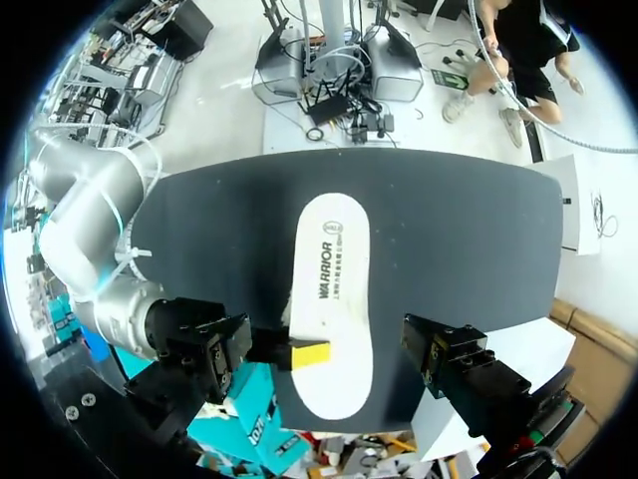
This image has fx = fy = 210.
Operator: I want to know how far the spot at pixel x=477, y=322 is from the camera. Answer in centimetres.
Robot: The spot at pixel x=477, y=322 sits about 33.0 centimetres away.
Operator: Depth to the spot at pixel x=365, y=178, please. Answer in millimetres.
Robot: 323 millimetres from the camera.
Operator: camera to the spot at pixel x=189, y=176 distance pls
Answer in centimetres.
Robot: 35.5 centimetres.
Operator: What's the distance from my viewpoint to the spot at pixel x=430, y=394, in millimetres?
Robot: Estimated at 328 millimetres.
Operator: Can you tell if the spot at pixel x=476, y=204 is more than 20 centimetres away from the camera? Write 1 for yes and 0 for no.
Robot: 1
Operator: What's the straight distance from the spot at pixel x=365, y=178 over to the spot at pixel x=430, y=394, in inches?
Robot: Just about 18.1 inches.
